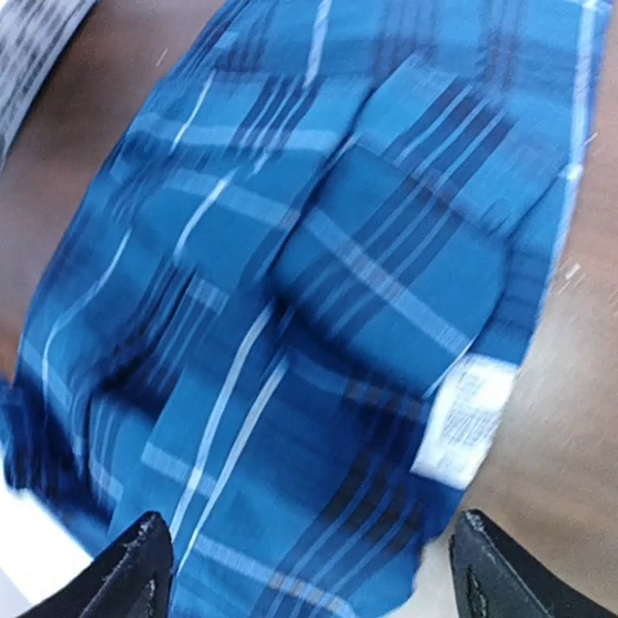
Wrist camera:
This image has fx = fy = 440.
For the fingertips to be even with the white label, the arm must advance 68 millimeters.
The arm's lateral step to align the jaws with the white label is 62 millimeters to the right.
